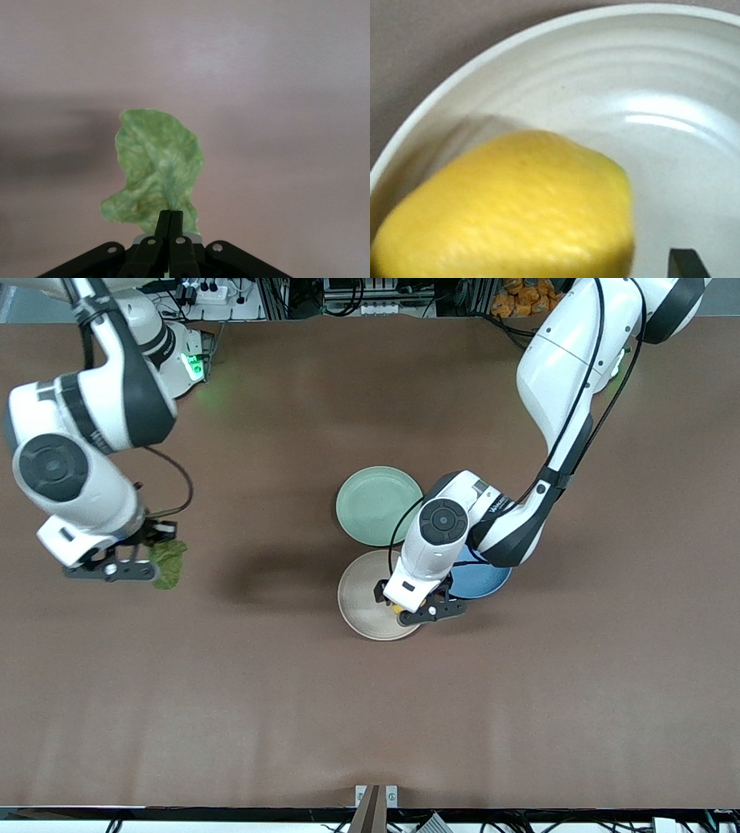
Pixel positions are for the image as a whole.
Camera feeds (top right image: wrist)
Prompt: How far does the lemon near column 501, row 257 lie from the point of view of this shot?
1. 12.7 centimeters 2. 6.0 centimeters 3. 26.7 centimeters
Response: 1

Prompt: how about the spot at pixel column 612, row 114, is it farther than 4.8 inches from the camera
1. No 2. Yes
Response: 2

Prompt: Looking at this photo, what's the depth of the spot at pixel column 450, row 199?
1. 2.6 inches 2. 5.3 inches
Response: 2

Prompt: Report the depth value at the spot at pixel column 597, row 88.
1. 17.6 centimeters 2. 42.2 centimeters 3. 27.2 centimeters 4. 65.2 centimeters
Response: 1

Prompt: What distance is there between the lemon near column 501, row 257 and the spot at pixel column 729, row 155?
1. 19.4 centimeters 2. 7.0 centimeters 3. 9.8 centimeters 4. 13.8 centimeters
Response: 3

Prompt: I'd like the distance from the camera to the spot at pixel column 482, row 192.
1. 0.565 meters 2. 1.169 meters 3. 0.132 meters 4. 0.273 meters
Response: 3

